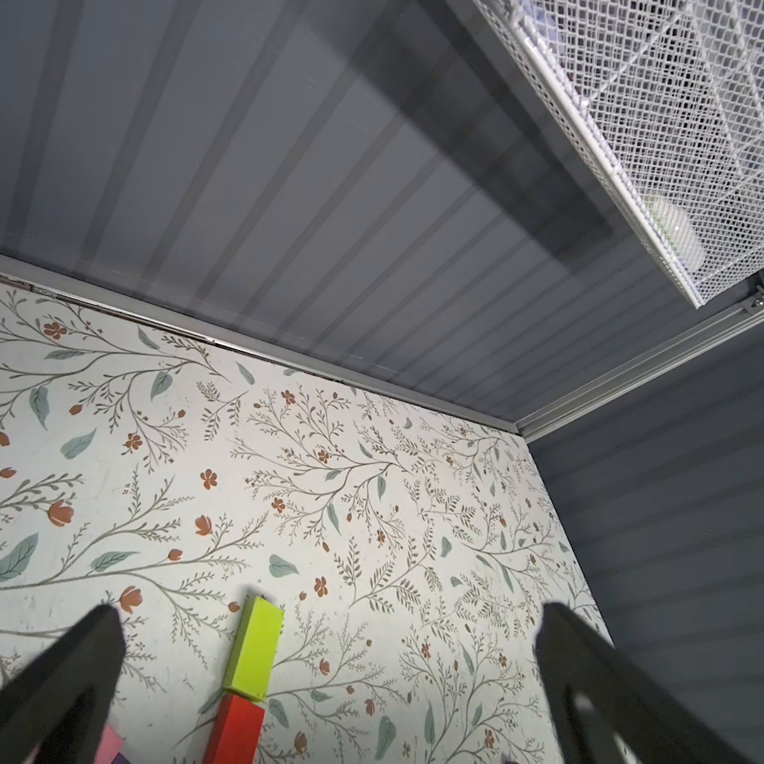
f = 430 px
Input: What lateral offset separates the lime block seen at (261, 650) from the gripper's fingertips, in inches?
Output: left: 1.9
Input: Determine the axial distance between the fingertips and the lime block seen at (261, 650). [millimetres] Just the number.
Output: 140
